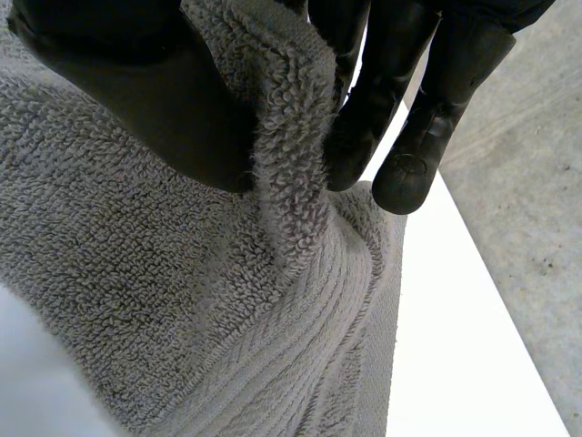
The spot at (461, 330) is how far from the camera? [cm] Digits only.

39.8

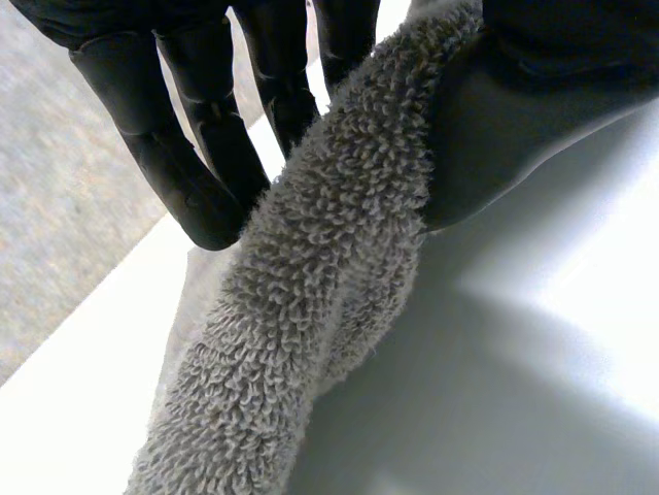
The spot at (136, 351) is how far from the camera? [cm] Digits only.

36.0

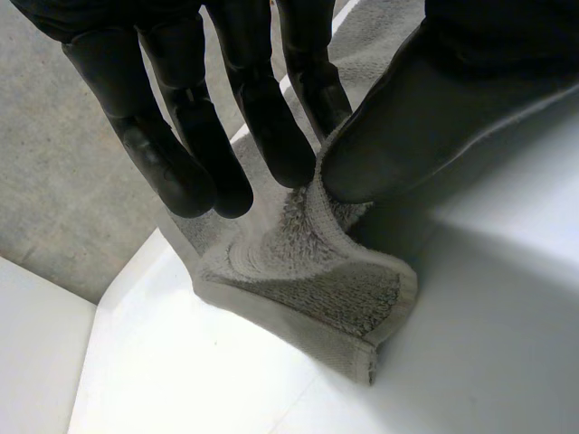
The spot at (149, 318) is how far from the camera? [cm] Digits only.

38.5

